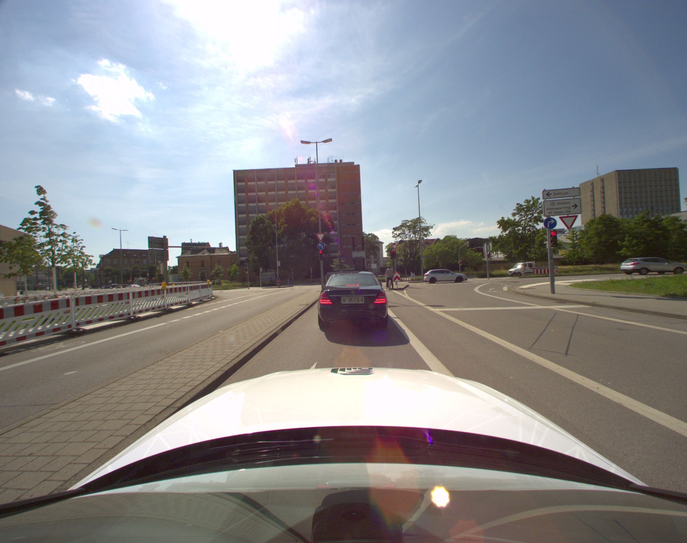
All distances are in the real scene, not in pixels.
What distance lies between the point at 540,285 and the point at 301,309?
656 inches

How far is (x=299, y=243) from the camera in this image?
57.6m

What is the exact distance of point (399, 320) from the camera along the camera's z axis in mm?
7804

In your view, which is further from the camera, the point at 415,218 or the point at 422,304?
the point at 415,218

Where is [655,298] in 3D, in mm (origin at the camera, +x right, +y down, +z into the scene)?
(11477, 1066, 9591)

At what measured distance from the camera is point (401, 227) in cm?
7580

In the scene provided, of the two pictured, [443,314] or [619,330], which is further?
[443,314]

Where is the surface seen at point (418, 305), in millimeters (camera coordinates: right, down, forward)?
(2989, 1496, 10939)

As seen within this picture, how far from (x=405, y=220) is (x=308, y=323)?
239 feet

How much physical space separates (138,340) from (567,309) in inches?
526

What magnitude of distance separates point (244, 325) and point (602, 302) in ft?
41.4

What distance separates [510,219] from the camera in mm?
52557

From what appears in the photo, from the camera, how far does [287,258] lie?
57.6 m

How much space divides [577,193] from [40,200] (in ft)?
81.4

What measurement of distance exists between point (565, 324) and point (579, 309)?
3327mm

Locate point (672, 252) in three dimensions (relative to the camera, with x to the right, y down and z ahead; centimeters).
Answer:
(6509, -347, 5163)

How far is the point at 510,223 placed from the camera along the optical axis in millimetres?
53652

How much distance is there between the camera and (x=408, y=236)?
76793 millimetres

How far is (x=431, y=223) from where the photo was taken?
247 feet

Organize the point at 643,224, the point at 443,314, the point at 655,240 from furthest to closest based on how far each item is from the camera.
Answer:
the point at 643,224 > the point at 655,240 > the point at 443,314

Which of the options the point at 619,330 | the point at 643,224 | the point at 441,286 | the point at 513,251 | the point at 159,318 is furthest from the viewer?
the point at 643,224

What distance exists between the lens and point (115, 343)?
6289 mm
